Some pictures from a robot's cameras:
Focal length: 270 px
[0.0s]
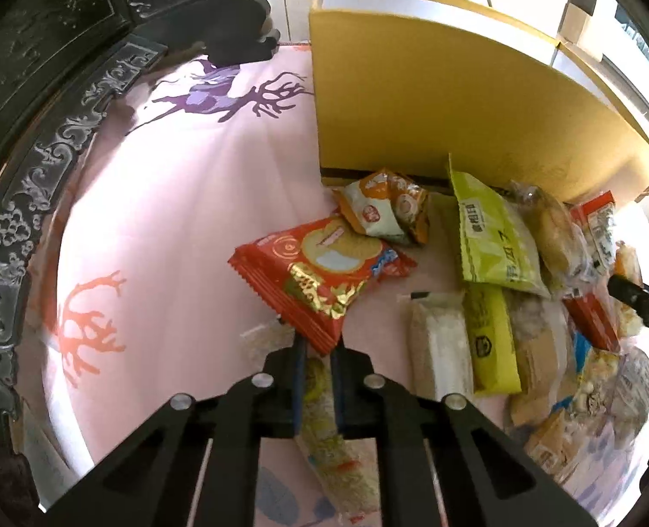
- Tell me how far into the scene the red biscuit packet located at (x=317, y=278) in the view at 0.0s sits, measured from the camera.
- 10.5 centimeters from the camera.
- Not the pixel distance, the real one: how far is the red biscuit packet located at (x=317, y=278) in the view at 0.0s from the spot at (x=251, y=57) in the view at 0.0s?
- Roughly 34.8 centimeters.
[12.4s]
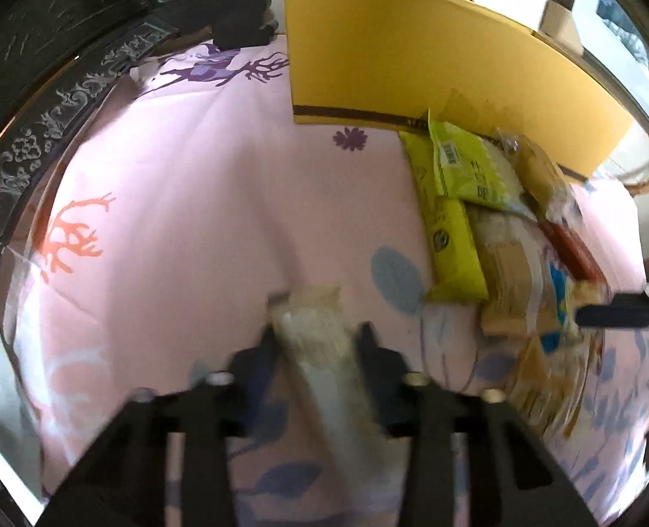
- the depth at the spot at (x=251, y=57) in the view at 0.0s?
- Depth: 27.2 centimeters.
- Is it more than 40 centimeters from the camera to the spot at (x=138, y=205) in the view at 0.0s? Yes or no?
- no
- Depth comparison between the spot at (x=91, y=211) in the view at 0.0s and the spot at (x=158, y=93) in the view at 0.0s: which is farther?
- The spot at (x=158, y=93) in the view at 0.0s is further away.
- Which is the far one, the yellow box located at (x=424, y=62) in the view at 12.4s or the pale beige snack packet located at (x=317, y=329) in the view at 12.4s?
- I'd go with the yellow box.
